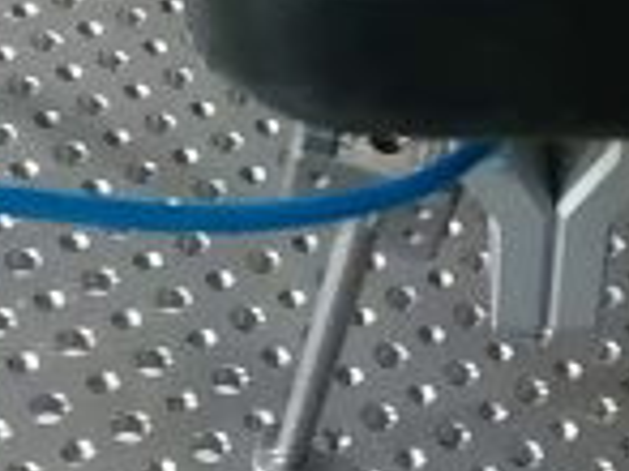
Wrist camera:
Input: Give the depth of pixel (36, 280) relative to the camera. No need to be exact. Tell me briefly.
Output: 14 in, roughly.
Input: Compute the norm of the vector from pixel (357, 443) to pixel (66, 130). No need to be exact. Tell me briefly.
Output: Looks like 5 in.
Input: How far is pixel (36, 280) to pixel (425, 396)? No need to be exact. Tell me briefly.
Output: 4 in
Input: From this vantage point, how far off is pixel (173, 421)? No need to be exact. Tell me briefly.
Output: Looks like 13 in.
